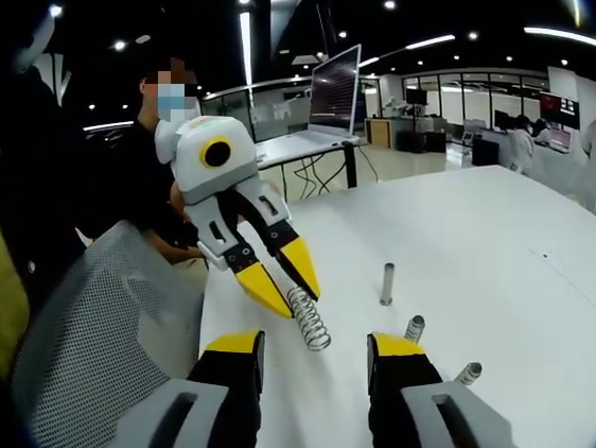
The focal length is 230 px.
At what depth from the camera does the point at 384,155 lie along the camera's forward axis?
3.986m

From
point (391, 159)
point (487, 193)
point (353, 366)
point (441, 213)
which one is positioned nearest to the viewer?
point (353, 366)

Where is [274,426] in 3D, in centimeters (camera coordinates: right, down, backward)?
(-2.5, 18.2, -14.2)

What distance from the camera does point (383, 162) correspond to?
352.9cm

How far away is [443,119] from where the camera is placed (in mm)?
4161

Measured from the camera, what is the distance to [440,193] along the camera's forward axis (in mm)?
513

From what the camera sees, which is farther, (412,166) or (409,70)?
(409,70)

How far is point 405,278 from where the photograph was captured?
284mm

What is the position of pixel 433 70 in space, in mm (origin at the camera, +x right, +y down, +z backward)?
(3474, -4170, -4129)

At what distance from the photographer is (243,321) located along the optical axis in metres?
0.268

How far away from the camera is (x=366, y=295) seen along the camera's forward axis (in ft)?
0.897

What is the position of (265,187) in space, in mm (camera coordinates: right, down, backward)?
(-31, -35, -210)

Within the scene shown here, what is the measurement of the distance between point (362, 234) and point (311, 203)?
201mm

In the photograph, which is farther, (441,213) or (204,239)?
(441,213)

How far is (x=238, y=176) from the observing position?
20.0 centimetres

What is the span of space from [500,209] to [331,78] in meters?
0.582

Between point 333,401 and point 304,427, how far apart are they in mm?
37

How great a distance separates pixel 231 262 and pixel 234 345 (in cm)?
8.1

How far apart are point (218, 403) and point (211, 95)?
6.295 m

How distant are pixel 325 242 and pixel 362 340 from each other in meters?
0.211

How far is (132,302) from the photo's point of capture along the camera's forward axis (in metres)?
0.202

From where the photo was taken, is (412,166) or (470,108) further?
(470,108)

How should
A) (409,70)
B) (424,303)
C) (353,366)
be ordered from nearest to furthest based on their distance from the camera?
(353,366), (424,303), (409,70)
